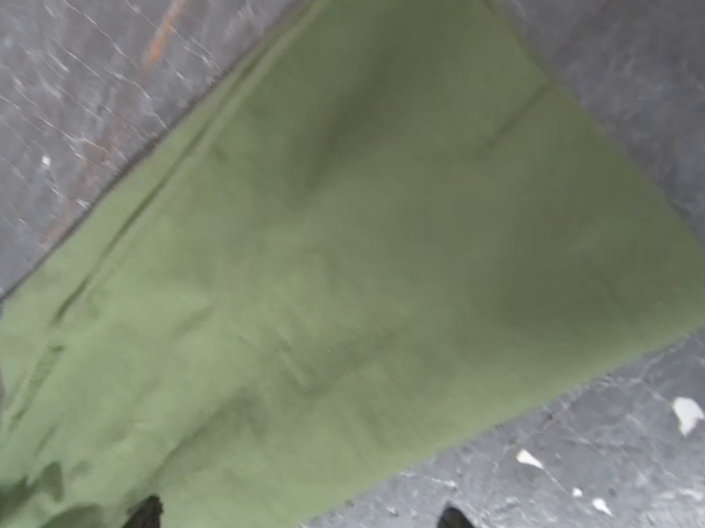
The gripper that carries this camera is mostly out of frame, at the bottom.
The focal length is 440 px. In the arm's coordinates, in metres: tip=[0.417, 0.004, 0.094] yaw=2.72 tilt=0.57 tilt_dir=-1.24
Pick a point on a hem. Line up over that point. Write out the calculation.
Hem: pixel (573, 129)
Spot straight below the gripper: (395, 404)
Offset right in the picture ~ 0.056 m
Offset up in the picture ~ 0.092 m
Picture right, in the arm's axes = (cos(yaw), sin(yaw)) = (cos(2.72), sin(2.72)) = (-0.912, 0.409)
Picture up, in the arm's axes = (-sin(yaw), cos(yaw)) = (-0.409, -0.912)
Move = offset right * picture right + offset up * picture up = 0.056 * (-0.912, 0.409) + 0.092 * (-0.409, -0.912) = (-0.089, -0.061) m
Goal = tip + move = (0.417, 0.004) + (-0.089, -0.061) = (0.328, -0.057) m
Length of the move = sqrt((-0.089)**2 + (-0.061)**2) = 0.108 m
Already lined up (within 0.02 m)? 0.108 >= 0.02, so no
